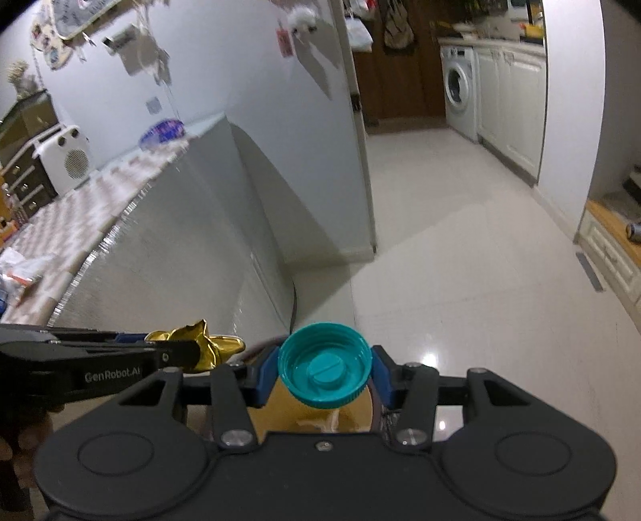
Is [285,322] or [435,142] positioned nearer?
[285,322]

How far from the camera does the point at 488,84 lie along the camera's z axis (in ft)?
4.984

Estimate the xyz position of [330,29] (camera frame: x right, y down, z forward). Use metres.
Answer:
(0.010, -0.740, 0.663)

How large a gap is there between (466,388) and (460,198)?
1653 millimetres

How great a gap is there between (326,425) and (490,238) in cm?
113.0

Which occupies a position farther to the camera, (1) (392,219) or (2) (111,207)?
(1) (392,219)

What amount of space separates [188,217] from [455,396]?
57.6cm

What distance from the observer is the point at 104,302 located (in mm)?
299

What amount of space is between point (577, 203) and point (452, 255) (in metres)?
0.736

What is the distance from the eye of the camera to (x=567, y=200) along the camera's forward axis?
3.632 feet

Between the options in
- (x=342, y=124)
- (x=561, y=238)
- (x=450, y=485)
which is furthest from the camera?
(x=561, y=238)

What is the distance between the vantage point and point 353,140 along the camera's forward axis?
93.6 centimetres

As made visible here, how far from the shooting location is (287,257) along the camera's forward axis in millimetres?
1270

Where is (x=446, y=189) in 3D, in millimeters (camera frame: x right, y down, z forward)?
(694, -515, 1592)

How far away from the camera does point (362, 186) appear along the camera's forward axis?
41.92 inches

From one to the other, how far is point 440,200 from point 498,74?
103.1 centimetres

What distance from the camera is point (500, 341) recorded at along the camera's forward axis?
0.882m

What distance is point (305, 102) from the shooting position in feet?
2.750

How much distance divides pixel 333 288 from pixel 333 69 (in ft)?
2.698

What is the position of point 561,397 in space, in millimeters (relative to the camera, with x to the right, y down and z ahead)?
(744, 380, 674)

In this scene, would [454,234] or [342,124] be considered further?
[454,234]

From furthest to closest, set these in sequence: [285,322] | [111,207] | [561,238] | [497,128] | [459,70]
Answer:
1. [459,70]
2. [497,128]
3. [561,238]
4. [285,322]
5. [111,207]

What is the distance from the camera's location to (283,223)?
115.6 centimetres
